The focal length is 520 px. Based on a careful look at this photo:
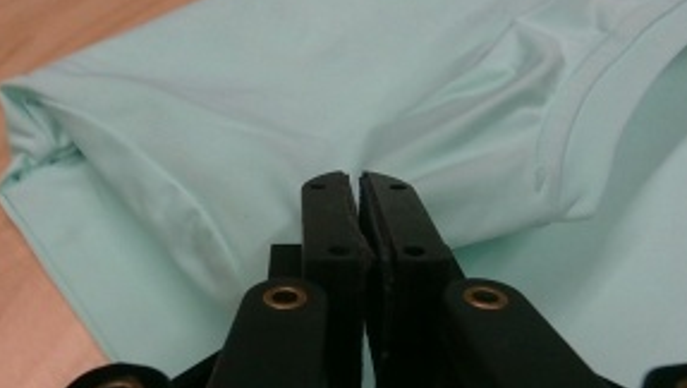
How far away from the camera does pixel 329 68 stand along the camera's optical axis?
0.198m

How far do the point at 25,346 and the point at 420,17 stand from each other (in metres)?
0.178

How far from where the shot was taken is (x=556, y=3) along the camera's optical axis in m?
0.198

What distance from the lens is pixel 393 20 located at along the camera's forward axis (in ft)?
0.687

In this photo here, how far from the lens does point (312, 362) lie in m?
0.063

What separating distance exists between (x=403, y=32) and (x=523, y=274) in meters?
0.101

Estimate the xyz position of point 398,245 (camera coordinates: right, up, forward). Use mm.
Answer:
(9, -9, 86)

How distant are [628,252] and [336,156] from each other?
10.3 cm

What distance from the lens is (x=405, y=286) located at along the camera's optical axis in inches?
3.28

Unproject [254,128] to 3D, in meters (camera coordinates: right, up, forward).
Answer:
(-0.031, 0.023, 0.179)

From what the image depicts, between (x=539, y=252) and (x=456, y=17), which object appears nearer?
(x=539, y=252)

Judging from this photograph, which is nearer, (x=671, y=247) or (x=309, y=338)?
(x=309, y=338)

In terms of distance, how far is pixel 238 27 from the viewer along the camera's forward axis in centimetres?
20.7

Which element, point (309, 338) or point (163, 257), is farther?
point (163, 257)

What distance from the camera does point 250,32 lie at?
206 mm

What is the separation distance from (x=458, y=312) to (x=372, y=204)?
1.36 inches

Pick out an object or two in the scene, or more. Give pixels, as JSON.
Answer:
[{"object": "folded cloth", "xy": [427, 132]}, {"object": "neckline band", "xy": [594, 108]}]

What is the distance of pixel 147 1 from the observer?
0.710 ft
